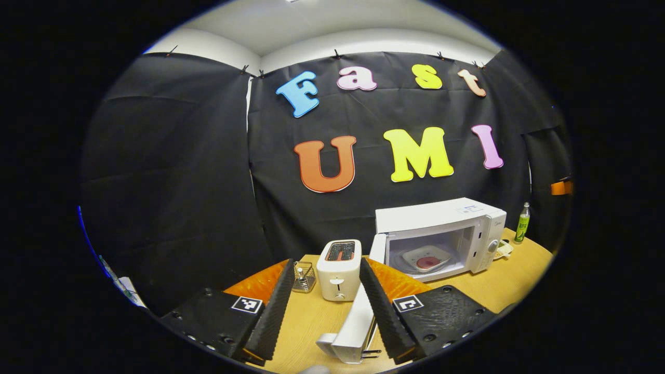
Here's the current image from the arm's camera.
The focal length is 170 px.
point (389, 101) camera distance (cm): 70.9
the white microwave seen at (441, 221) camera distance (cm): 34.9
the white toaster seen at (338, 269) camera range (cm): 36.9
